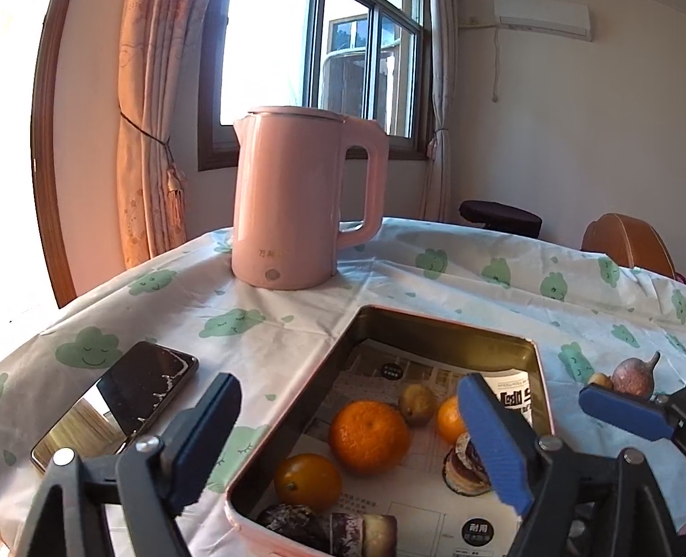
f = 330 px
Operator: What depth would a depth sensor at the camera report for pixel x=573, y=305?
Robot: Approximately 14.4 in.
Operator: What distance separates pixel x=377, y=108 from pixel x=288, y=528?
Robot: Approximately 80.1 in.
Operator: Which sits in front relative to the camera, pixel x=317, y=324 or pixel x=288, y=528?
Robot: Pixel x=288, y=528.
Operator: What's the depth of pixel x=112, y=384 in this frame?
Robot: Approximately 7.8 in.
Operator: How far off is pixel x=377, y=108 from whoever took this picture?
Robot: Approximately 69.8 in.
Operator: Is pixel x=299, y=146 nearer to the point the photo was taken from than pixel x=120, y=113? Write 1 for yes and 0 for no.
Robot: 1
Operator: Not the pixel distance, the real one: how far is pixel x=299, y=146 from pixel x=112, y=384?
Robot: Approximately 11.6 in.
